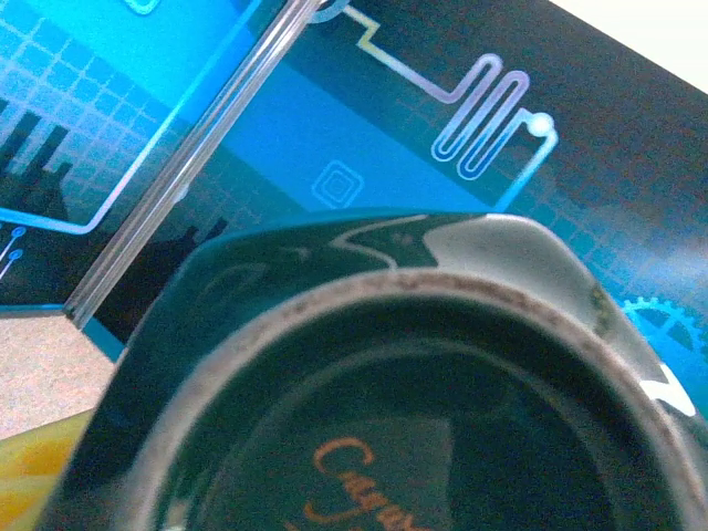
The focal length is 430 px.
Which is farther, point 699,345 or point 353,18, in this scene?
point 353,18

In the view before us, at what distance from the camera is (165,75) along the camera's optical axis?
0.660 metres

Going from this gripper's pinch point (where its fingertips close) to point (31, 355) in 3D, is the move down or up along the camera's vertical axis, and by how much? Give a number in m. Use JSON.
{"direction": "down", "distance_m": 0.097}

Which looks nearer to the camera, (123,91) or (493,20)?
(123,91)

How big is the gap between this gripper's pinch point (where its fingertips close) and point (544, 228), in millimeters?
679

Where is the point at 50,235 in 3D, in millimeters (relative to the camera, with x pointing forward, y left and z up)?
(671, 478, 47)

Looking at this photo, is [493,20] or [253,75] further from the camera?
[253,75]

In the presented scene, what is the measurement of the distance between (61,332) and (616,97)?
97.9 cm

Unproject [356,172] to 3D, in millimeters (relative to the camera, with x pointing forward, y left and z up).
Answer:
(755, -5, 163)

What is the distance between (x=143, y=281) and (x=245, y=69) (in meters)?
0.436

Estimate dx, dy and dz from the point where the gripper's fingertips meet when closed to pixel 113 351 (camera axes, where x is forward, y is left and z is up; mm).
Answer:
(690, 442, -124)

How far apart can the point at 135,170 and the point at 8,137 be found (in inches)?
8.25

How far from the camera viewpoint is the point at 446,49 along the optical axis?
0.737 metres

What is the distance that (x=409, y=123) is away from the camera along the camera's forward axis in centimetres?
74.2

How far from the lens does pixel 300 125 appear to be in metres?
0.778

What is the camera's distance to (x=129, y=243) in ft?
2.595

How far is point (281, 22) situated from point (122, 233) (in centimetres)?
48.2

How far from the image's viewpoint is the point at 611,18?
697 millimetres

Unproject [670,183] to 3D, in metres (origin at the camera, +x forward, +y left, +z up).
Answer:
(0.661, -0.492, 0.127)

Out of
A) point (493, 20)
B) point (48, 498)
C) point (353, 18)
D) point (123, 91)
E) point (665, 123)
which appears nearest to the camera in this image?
point (48, 498)

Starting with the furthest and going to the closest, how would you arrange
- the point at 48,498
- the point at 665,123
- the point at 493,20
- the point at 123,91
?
the point at 493,20, the point at 665,123, the point at 123,91, the point at 48,498

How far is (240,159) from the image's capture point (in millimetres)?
794

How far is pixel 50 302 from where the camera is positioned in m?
0.761

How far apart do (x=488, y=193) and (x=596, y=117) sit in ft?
0.677

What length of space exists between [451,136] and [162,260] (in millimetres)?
572

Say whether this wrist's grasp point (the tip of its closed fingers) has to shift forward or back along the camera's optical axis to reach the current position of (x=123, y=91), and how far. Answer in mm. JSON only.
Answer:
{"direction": "forward", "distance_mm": 524}

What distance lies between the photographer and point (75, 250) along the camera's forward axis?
0.736m
